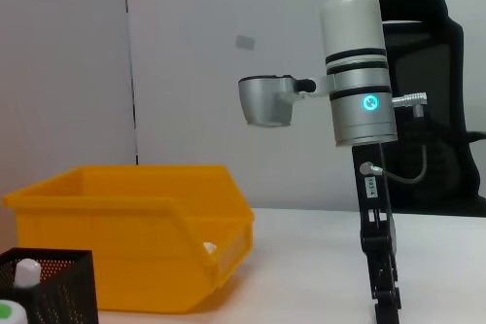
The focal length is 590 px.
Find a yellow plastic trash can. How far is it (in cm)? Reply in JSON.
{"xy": [167, 231], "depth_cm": 55.9}
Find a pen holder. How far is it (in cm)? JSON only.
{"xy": [63, 299], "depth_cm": 41.6}
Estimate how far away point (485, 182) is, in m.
2.67
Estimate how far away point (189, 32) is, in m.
0.95
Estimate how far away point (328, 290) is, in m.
0.62
